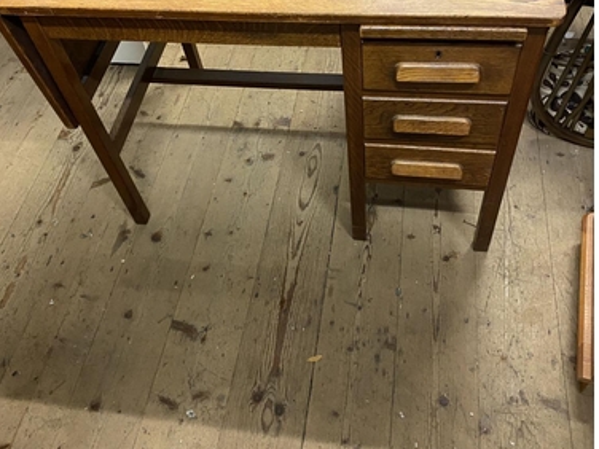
The drawer handle at 438,72 sits 1.66 meters from the camera.
Of the two, the spot at pixel 140,347 and the wooden drawer front at 440,67, the one nearest the camera is the wooden drawer front at 440,67.
The camera's distance to the desk leg at 508,137 comes out to 1.79 meters.
A straight line from the wooden drawer front at 440,67 to the drawer handle at 438,72 would be 0.01 meters long.
The camera's distance to the spot at pixel 370,306 comes out to 2.18 meters.
The photo places the spot at pixel 497,253 at a depth of 2.25 meters.
The direct distance between the spot at pixel 155,220 and the spot at pixel 497,253 works out to 1.00 meters.
The camera sees the spot at pixel 155,220 at a depth of 2.45 meters.
